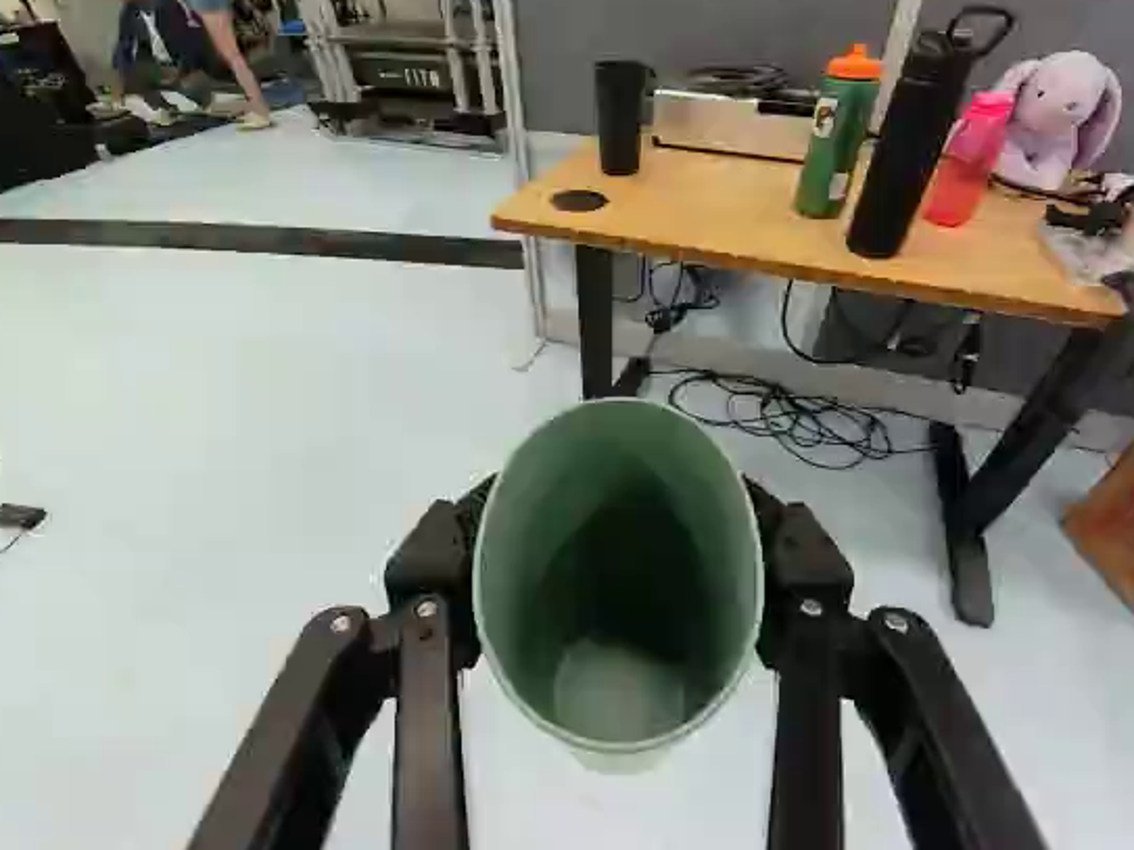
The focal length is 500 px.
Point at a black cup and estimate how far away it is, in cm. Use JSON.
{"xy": [619, 78], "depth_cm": 78.1}
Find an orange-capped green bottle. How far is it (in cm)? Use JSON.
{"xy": [851, 78], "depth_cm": 63.4}
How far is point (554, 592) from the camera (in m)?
0.193
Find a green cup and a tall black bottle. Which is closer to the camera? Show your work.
Green cup: pixel (619, 577), depth: about 21.4 cm
Tall black bottle: pixel (926, 99), depth: about 53.1 cm
Depths: 21.4 < 53.1
Answer: green cup
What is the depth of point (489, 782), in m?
0.766
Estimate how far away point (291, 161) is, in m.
3.166
